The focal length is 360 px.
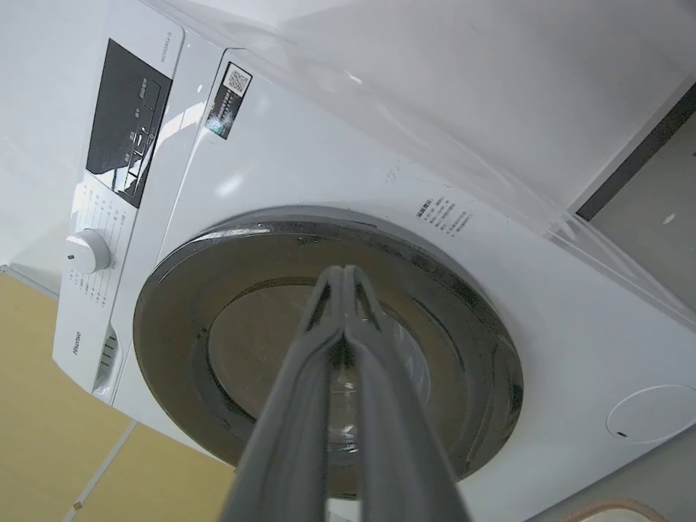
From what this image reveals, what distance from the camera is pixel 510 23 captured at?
68.1 centimetres

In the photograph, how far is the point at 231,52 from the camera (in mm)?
313

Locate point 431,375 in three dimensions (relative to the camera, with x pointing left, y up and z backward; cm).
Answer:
(-10.0, -13.8, -43.2)

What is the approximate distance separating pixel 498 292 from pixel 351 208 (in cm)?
18.5

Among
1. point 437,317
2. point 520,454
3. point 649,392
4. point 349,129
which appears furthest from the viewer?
point 520,454

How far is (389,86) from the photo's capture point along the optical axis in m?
0.76

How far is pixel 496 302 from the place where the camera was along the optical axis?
399 mm

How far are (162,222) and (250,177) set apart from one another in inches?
5.26

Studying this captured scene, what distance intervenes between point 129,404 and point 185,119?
502mm

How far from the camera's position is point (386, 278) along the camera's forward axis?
1.177 feet

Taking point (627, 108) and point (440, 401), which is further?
point (627, 108)

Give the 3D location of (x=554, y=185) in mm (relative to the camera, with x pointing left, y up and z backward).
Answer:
(-475, 175, -828)

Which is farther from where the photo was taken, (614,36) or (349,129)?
(614,36)

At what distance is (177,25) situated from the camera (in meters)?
0.31

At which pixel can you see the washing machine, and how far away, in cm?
[309,166], 34.6 cm

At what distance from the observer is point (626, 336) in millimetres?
405

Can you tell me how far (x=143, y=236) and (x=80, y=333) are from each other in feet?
0.81

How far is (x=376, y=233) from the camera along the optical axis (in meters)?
0.34
